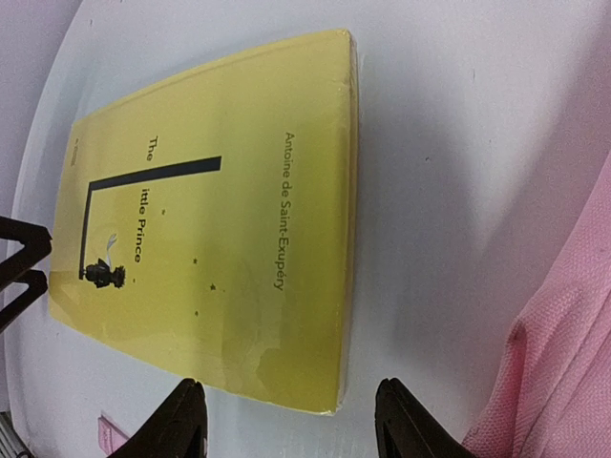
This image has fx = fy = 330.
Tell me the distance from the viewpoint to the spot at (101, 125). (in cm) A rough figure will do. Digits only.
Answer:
18
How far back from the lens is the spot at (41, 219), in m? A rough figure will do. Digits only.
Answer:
0.24
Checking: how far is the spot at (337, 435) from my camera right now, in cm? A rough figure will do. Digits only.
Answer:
11
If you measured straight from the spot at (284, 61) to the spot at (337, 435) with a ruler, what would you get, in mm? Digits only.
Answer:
152
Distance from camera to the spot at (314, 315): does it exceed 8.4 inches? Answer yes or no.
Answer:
No
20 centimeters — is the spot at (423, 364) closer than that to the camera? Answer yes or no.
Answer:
Yes
